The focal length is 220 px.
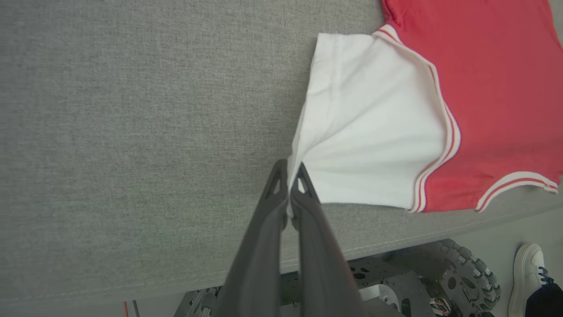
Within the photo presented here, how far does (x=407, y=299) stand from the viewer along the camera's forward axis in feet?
1.345

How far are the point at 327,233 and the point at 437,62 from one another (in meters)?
0.203

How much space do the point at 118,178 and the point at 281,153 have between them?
102 mm

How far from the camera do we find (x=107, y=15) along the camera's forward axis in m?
0.123

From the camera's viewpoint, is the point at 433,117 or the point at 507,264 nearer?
the point at 433,117

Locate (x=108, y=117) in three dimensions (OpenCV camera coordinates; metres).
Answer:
(-0.101, -0.020, 0.123)

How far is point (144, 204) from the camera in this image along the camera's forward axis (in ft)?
0.424

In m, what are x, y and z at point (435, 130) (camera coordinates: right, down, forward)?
(0.122, -0.016, 0.165)

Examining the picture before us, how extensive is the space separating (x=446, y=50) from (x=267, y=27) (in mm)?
168

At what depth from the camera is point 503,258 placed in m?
0.660

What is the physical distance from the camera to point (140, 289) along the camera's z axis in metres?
0.132

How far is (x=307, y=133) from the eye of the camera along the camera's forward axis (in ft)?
0.421

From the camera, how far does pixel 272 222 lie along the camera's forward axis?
2.77 inches

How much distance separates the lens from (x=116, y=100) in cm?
12.4

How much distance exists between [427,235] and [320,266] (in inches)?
7.74

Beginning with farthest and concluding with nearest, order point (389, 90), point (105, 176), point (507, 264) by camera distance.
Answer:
point (507, 264) → point (389, 90) → point (105, 176)

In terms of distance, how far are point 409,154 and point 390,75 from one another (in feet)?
0.204

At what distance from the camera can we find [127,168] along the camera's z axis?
12.6 centimetres

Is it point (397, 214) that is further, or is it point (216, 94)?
point (397, 214)

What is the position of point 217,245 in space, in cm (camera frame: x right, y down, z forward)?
(-4.3, 6.4, 14.4)

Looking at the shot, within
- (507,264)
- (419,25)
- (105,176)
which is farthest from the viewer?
(507,264)

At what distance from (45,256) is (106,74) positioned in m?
0.113

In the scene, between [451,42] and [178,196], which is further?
[451,42]
